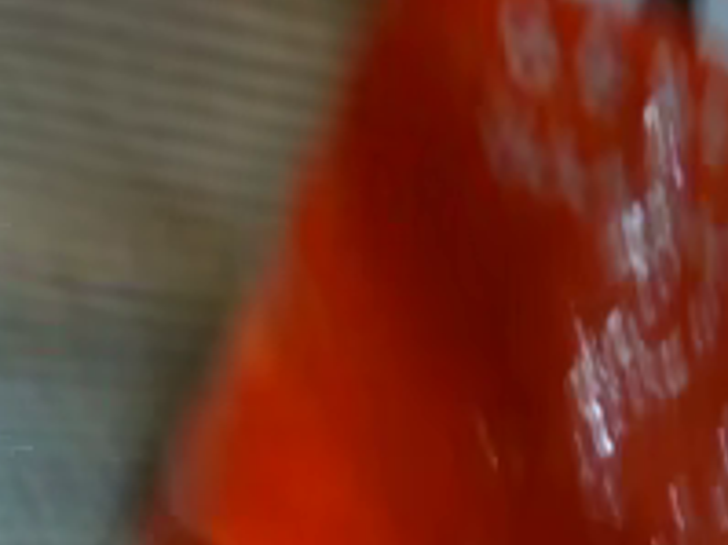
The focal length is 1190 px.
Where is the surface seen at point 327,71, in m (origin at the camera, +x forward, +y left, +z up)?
(0.127, 0.004, 0.021)

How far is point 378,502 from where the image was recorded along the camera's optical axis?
0.10 metres

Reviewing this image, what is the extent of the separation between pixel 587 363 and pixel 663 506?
1.4 cm

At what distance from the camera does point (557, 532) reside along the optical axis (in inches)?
3.73

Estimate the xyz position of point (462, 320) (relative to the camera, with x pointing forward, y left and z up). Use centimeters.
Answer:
(9.5, -0.8, -0.4)

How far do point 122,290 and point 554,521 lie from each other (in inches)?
2.28

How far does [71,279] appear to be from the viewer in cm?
12.9

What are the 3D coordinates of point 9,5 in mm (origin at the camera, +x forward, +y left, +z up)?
(120, 34, 26)

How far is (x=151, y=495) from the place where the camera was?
0.454 ft

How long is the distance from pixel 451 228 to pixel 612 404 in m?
0.02

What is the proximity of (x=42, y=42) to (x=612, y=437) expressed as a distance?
0.07 meters

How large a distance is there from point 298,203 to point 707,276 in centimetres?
5.1

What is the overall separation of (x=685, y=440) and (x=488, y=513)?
0.02 meters

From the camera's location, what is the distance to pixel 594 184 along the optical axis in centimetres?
9.4

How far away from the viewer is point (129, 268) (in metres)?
0.13

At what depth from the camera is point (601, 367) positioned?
9.3 cm

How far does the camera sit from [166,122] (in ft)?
0.41

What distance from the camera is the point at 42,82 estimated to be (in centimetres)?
12.3
